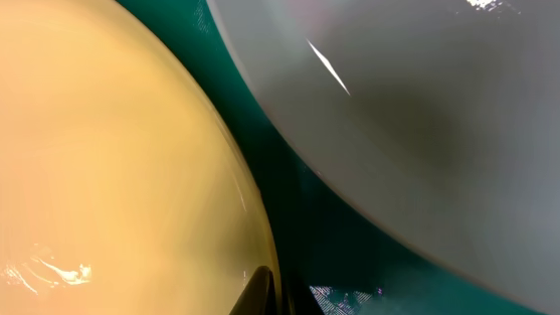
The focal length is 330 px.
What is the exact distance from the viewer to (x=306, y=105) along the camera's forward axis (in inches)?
3.53

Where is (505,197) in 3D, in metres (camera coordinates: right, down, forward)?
(0.059, 0.010, 0.085)

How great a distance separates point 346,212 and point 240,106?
0.142ft

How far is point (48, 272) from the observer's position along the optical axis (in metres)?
0.121

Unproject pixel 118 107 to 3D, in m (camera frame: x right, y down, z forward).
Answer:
(-0.051, -0.016, 0.101)

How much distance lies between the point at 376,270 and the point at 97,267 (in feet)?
0.319

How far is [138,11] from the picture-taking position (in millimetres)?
96

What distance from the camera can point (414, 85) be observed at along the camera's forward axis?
0.084m

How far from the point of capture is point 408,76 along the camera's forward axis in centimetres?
8.4

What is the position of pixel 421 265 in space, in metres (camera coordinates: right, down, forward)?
(0.041, 0.031, 0.093)

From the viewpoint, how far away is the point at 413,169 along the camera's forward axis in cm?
8.8

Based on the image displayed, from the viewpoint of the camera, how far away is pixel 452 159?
0.280ft

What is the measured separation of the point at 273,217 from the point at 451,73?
62 mm

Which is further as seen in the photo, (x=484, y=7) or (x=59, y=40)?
(x=59, y=40)

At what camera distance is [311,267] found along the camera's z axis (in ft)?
0.327

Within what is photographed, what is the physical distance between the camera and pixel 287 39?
88mm

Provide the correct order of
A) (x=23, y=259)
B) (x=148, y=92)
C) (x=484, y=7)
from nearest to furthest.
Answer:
(x=484, y=7) < (x=148, y=92) < (x=23, y=259)

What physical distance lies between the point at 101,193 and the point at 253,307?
0.072 metres

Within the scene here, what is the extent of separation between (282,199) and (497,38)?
6.8 cm

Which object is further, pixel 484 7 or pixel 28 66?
pixel 28 66

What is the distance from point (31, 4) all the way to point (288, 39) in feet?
0.271

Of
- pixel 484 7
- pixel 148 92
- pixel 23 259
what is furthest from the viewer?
pixel 23 259

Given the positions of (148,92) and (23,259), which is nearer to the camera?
(148,92)
